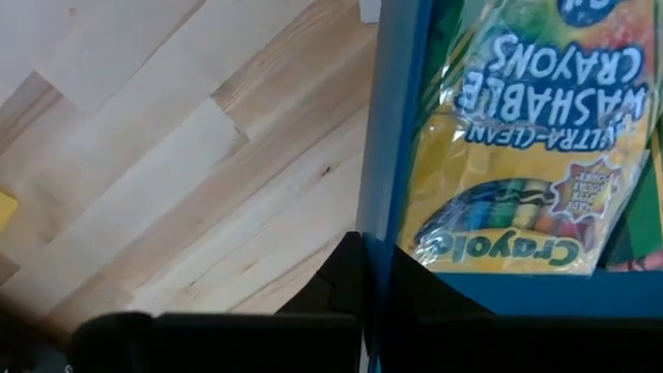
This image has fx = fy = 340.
How far is the spot at (60, 77) from where the picture was taken?
A: 13.7cm
B: 23.7cm
=> B
What is the true 3D distance from the spot at (576, 173) to the spot at (514, 241)?
A: 12.3cm
B: 26.2cm
C: 5.8cm
D: 2.7cm
=> D
Estimate the real-world distance between the spot at (565, 176) and the spot at (60, 77).
A: 16.5cm
B: 30.5cm
=> B
Give me the depth of the spot at (565, 176).
A: 9.9cm
B: 20.7cm
=> A
